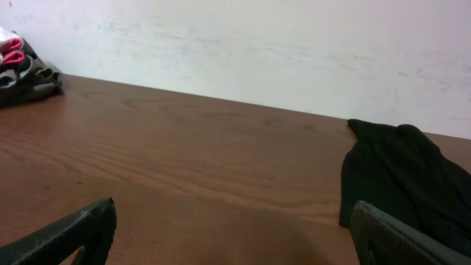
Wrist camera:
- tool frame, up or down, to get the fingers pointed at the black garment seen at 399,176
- Down
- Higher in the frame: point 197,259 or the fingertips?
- The fingertips
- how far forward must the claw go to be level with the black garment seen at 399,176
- 10.1 inches
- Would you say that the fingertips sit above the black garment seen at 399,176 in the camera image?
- No
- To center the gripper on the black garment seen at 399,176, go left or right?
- Right
